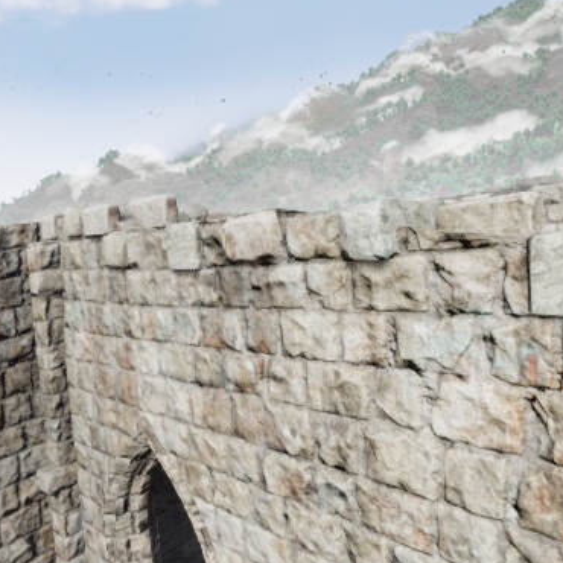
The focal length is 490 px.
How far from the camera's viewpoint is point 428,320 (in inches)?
135

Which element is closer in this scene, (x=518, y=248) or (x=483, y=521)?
(x=518, y=248)

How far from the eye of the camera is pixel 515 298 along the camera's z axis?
10.2 feet

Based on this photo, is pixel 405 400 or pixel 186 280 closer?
pixel 405 400

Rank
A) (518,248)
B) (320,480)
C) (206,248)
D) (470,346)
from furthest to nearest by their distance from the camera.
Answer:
(206,248), (320,480), (470,346), (518,248)

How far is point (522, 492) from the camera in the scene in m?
3.15

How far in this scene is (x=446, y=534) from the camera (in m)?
3.49

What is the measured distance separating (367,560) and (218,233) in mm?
2960

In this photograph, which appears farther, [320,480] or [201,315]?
[201,315]

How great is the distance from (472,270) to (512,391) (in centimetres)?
76

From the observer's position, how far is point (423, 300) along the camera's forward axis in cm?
343

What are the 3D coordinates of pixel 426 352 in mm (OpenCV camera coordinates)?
(944, 475, 3450)

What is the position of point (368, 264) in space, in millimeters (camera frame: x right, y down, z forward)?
(602, -126, 3643)

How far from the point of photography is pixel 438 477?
3.45m

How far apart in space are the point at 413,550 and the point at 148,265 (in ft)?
11.7

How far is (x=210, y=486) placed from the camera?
16.5ft

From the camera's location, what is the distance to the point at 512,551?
3239mm

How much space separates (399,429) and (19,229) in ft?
18.6

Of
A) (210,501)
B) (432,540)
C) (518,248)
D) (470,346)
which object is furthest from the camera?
(210,501)

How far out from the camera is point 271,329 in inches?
168

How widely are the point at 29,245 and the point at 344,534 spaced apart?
213 inches

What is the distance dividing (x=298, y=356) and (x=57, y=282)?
164 inches

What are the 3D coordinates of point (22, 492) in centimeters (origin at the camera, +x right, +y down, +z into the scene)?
(-377, 306, 660)
